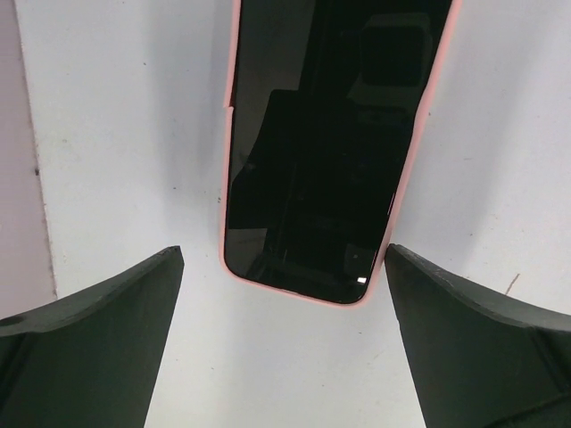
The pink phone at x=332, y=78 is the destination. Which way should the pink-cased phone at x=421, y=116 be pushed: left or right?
Left
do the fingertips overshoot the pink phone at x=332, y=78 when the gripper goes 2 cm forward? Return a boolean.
False
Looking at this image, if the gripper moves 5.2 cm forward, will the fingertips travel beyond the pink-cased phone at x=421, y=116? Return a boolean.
True
